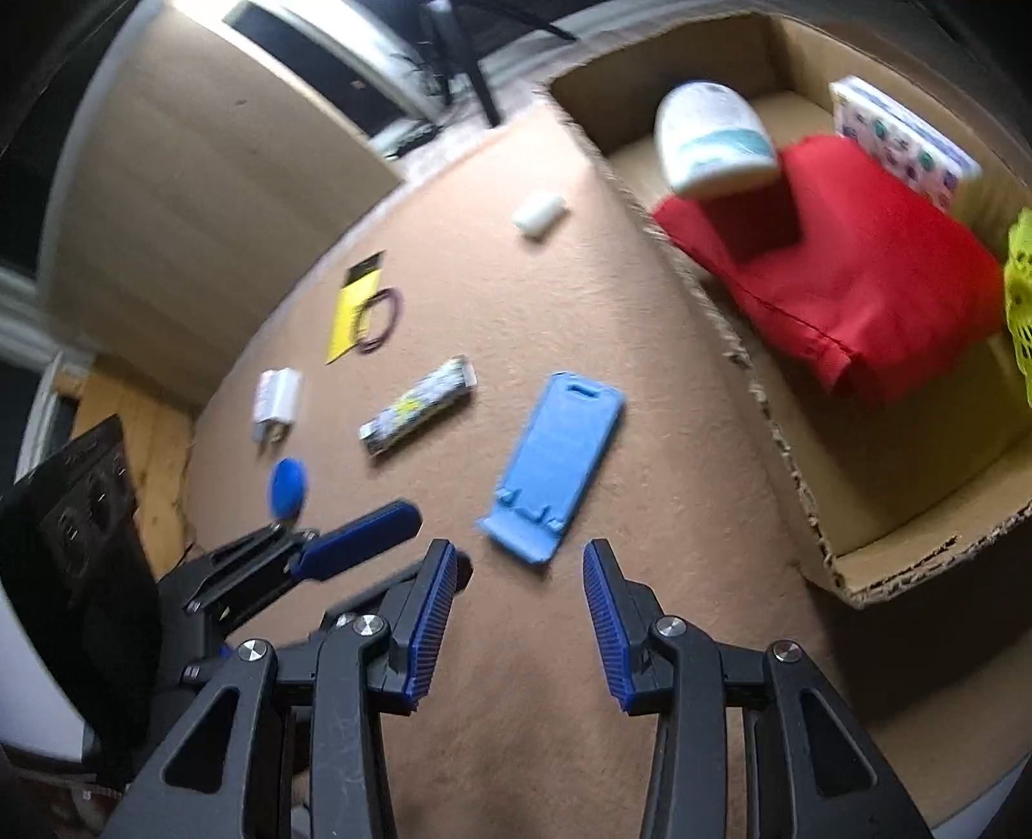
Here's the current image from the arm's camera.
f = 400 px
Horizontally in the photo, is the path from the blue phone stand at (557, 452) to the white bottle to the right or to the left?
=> Right.
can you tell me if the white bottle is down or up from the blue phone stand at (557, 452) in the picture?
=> Up.
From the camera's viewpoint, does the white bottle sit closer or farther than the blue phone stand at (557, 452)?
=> Closer.
